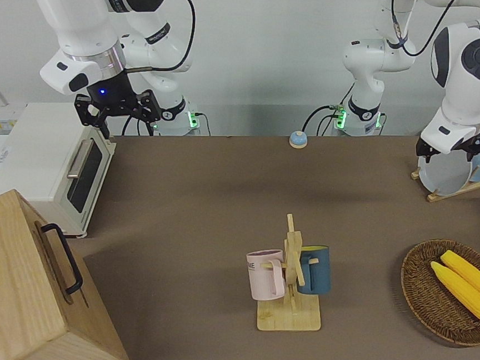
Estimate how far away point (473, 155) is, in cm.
80.0
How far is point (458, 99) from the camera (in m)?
0.59
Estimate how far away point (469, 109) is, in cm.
59.5
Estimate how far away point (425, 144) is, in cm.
76.7
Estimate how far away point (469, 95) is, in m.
0.57
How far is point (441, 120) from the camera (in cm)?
66.6
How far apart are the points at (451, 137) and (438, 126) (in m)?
0.03
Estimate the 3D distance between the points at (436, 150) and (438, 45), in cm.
24.8
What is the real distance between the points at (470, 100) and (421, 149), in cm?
21.9
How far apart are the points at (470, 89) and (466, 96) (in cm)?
1.7
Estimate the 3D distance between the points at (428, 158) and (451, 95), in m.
0.25
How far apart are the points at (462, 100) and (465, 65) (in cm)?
6.3
